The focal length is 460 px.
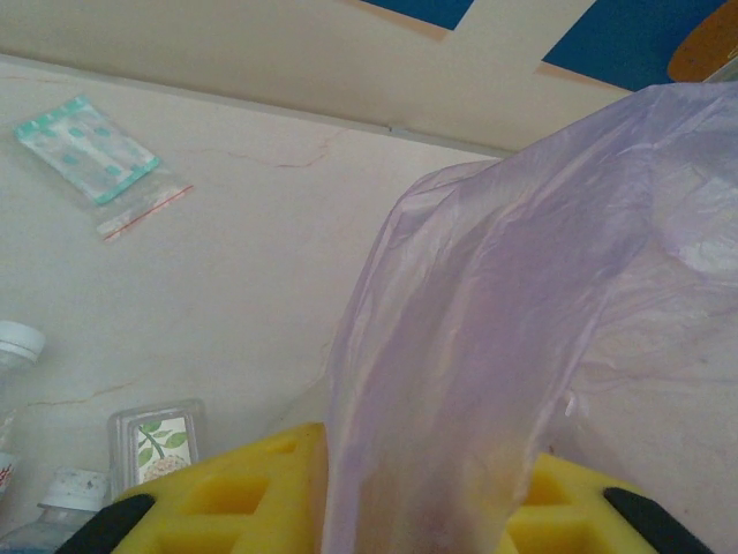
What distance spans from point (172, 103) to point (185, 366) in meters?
0.257

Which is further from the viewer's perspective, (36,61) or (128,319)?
(36,61)

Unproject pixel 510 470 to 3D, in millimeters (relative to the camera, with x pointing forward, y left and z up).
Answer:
(68, -21, -29)

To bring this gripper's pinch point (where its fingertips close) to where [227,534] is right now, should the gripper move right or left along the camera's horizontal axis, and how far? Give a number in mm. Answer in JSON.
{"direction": "left", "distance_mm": 20}

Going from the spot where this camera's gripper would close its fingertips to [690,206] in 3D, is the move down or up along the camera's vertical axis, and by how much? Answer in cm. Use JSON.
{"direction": "up", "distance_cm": 6.3}

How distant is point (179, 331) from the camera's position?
354mm

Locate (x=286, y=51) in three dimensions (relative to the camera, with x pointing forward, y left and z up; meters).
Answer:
(0.455, 0.084, 0.227)

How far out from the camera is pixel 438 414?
3.14 inches

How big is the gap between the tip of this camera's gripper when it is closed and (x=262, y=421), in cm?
28.4

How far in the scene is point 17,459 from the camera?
11.10 inches

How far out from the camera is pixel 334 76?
494 mm

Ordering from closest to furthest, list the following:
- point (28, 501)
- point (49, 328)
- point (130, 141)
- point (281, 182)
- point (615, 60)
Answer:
point (28, 501)
point (49, 328)
point (130, 141)
point (281, 182)
point (615, 60)

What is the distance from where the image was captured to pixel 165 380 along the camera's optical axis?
33.6cm

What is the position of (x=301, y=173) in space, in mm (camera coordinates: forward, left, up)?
(466, 70, 105)

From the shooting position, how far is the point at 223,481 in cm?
7.1

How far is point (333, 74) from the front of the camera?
492mm

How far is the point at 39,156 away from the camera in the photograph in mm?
361

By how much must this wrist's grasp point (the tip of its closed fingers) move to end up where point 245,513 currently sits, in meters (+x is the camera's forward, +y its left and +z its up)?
(-0.024, 0.021, -0.002)

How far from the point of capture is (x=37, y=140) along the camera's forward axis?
0.363 metres

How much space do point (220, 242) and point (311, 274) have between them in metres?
0.086

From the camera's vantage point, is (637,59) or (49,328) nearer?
(49,328)

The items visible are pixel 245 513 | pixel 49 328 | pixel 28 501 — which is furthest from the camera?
pixel 49 328

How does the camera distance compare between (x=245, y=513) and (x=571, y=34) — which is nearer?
(x=245, y=513)

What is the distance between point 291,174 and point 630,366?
1.152 ft

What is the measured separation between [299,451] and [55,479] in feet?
0.849

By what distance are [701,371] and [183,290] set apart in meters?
0.348

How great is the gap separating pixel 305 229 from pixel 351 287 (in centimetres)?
7.3
